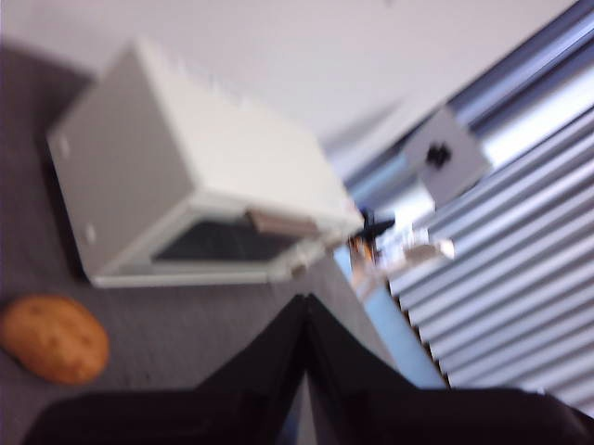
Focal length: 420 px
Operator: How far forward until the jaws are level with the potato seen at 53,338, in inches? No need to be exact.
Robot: ~8 in.
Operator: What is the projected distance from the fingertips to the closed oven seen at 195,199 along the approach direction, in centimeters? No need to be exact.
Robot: ~25 cm.
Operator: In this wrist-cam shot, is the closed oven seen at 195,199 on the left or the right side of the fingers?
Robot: Left.
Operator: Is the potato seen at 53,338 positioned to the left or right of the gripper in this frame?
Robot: Left.
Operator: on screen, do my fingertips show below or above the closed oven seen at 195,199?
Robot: Below.
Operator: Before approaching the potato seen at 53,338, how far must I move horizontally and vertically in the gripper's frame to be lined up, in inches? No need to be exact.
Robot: Left by 8 in; down by 6 in.
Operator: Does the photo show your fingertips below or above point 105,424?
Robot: Above.
